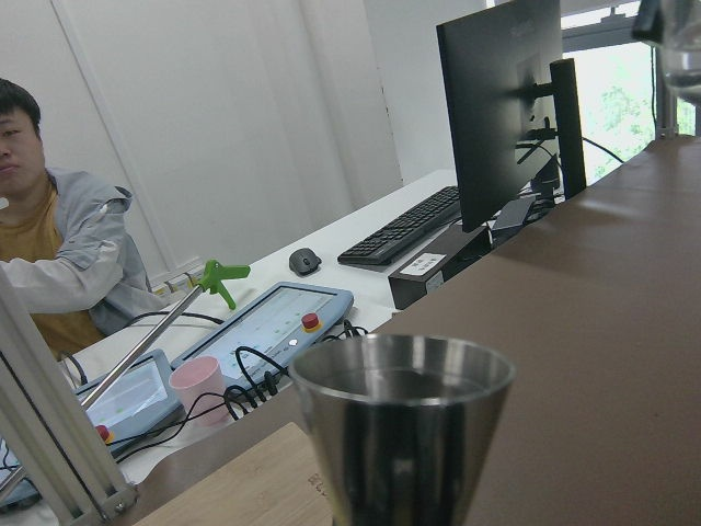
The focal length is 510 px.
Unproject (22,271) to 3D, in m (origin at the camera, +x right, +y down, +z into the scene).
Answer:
(-0.652, 0.011, 1.007)

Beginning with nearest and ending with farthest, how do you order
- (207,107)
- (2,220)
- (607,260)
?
(607,260) < (2,220) < (207,107)

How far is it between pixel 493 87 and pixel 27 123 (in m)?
0.966

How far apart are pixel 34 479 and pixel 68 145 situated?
2020 mm

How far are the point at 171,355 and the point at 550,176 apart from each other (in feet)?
3.012

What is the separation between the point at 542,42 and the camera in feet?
3.111

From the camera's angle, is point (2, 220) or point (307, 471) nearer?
point (307, 471)

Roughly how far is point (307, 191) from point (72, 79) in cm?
119.5

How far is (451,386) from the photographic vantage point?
0.385ft

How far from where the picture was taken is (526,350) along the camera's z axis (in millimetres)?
571

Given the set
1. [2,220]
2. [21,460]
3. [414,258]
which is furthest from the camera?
[2,220]

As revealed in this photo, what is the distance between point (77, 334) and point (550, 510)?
116.5 cm

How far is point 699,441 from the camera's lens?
0.412m

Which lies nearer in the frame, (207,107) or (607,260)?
(607,260)

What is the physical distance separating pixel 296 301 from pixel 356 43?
1510 mm

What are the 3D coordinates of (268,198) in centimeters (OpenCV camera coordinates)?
(-43.4, -35.4, 269.0)

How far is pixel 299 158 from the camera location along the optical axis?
8.855 ft

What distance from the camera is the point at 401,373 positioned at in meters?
0.122

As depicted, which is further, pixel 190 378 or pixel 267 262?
pixel 267 262

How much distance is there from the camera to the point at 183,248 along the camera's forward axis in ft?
8.154

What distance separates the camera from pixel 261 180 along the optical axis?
264.4 cm

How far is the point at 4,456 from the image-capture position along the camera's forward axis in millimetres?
767

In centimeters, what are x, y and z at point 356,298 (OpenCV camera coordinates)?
(1.1, 6.4, 100.1)
